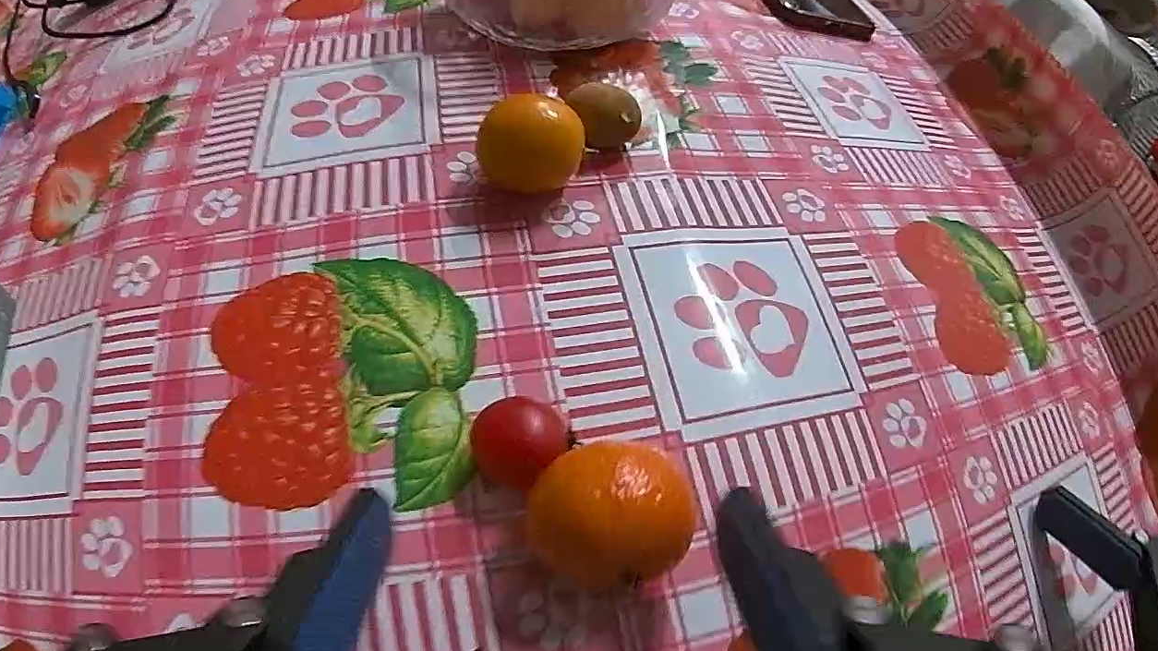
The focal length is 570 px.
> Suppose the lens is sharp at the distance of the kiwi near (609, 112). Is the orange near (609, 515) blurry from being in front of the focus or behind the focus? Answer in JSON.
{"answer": "in front of the focus"}
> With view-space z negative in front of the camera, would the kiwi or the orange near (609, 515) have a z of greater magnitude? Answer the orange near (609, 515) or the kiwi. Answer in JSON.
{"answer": "the kiwi"}
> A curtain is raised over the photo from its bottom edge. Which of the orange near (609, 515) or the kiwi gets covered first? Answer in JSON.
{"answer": "the orange"}
